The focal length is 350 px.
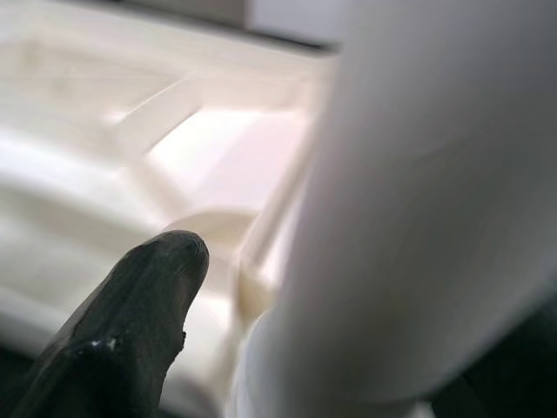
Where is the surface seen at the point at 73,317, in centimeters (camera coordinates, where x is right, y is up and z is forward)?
(-5.4, -3.0, 9.2)

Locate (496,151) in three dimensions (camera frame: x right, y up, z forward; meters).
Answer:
(0.034, 0.008, 0.055)

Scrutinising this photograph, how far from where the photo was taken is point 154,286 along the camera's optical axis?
0.215 feet

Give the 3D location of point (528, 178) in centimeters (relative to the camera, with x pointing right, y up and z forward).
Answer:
(3.9, 0.4, 5.4)

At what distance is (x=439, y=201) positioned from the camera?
2.40 inches

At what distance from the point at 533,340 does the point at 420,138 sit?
0.124 ft

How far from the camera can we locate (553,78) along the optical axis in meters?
0.058

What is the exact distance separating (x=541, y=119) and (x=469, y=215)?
0.018 metres

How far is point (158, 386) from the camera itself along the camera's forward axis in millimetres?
66

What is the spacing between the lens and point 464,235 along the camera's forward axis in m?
0.061

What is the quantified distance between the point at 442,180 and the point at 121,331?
59mm

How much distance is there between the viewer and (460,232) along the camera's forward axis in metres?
0.061

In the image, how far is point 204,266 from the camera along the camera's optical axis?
0.094 metres

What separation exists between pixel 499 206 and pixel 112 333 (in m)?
0.066

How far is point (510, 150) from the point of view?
54mm

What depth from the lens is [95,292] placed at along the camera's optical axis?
9.8 cm
